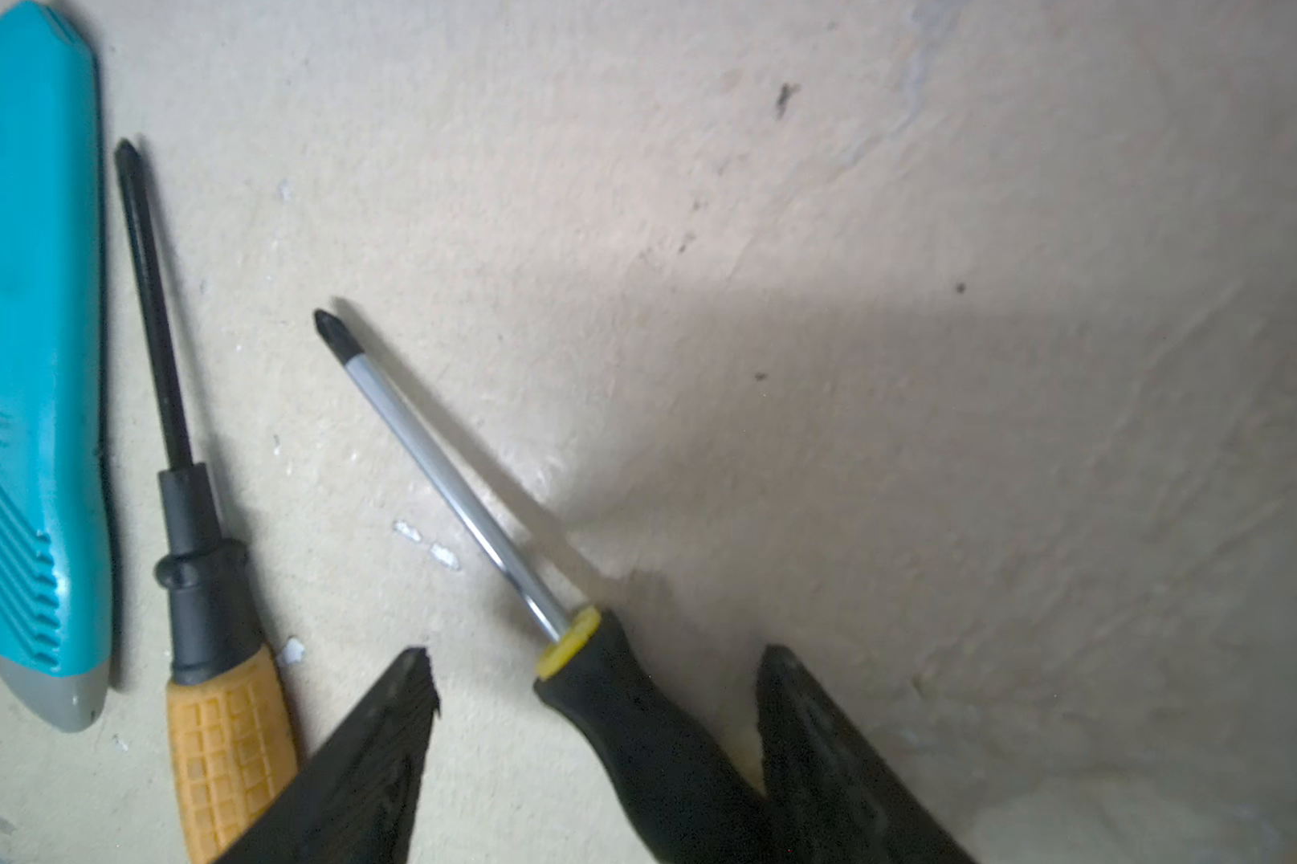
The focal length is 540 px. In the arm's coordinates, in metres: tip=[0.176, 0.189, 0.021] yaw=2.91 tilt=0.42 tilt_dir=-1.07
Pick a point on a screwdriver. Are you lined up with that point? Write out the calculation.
Screwdriver: pixel (697, 814)
Spot straight below the gripper: (589, 688)
Error right in the picture ≈ 0.019 m
Error up in the picture ≈ -0.013 m
Picture right, in the arm's axes = (cos(yaw), sin(yaw)) = (cos(2.91), sin(2.91)) = (-0.973, 0.230)
Picture up, in the arm's axes = (-sin(yaw), cos(yaw)) = (-0.230, -0.973)
Move = error right × picture right + error up × picture up = 0.019 × (-0.973, 0.230) + (-0.013) × (-0.230, -0.973) = (-0.015, 0.017) m
Target = tip + move = (0.176, 0.189) + (-0.015, 0.017) = (0.161, 0.206) m
Distance to move = √((-0.015)² + 0.017²) = 0.023 m
Lined up (within 0.02 m)? 0.023 ≥ 0.02, so no
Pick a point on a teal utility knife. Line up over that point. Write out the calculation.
Teal utility knife: pixel (38, 496)
Spot straight below the gripper: (589, 688)
Error right in the picture ≈ -0.131 m
Error up in the picture ≈ 0.020 m
Picture right, in the arm's axes = (cos(yaw), sin(yaw)) = (cos(2.91), sin(2.91)) = (-0.973, 0.230)
Picture up, in the arm's axes = (-sin(yaw), cos(yaw)) = (-0.230, -0.973)
Move = error right × picture right + error up × picture up = -0.131 × (-0.973, 0.230) + 0.020 × (-0.230, -0.973) = (0.123, -0.050) m
Target = tip + move = (0.176, 0.189) + (0.123, -0.050) = (0.299, 0.139) m
Distance to move = √(0.123² + (-0.050)²) = 0.133 m
Lined up to begin with (within 0.02 m)? 0.133 ≥ 0.02, so no
